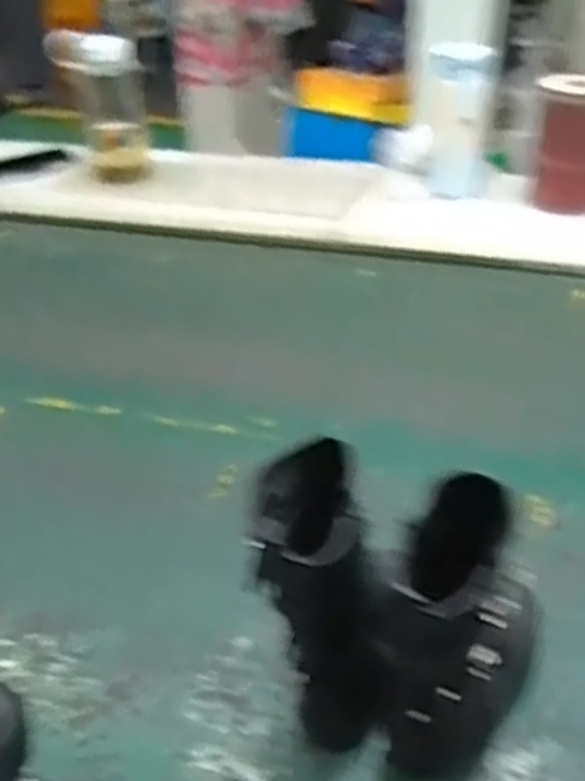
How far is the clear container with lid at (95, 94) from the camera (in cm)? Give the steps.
Endpoints: (71, 30), (133, 180)
Actual size ≈ 22.2 cm
Size in the image = √((133 − 71)² + (180 − 30)²) = 162 px
Focal length ≈ 930 px
Distance = focal length × actual size / size in the image = 930 × 22.2 / 162 = 127.4 cm
